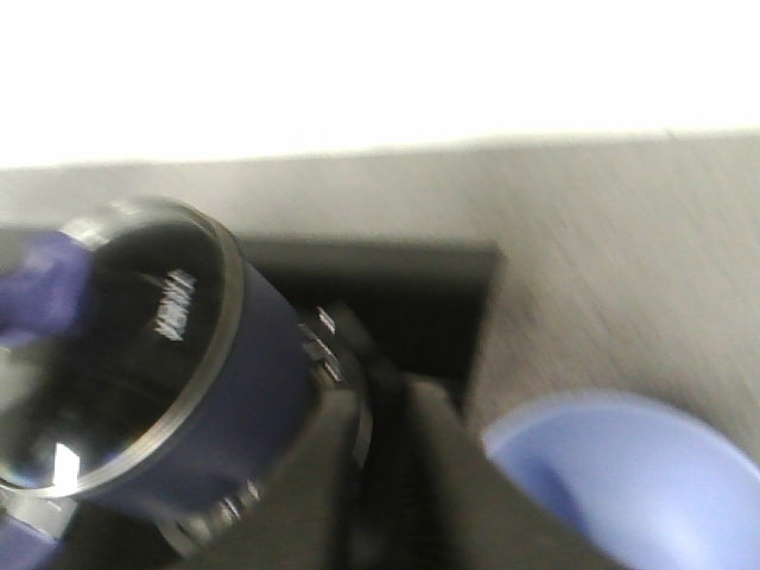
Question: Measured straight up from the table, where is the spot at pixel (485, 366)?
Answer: Approx. 0.0 cm.

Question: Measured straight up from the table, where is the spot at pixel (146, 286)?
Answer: Approx. 15.3 cm.

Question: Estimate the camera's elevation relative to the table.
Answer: Approx. 35.1 cm.

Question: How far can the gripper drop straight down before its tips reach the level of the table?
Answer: Approx. 24.6 cm.

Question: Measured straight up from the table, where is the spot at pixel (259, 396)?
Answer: Approx. 11.2 cm.

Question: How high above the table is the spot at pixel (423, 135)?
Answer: Approx. 1.7 cm.

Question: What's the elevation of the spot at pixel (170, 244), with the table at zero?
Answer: Approx. 14.6 cm.

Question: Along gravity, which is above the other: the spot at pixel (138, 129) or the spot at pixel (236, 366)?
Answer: The spot at pixel (236, 366).

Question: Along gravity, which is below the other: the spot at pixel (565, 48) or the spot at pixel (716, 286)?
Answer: The spot at pixel (716, 286).

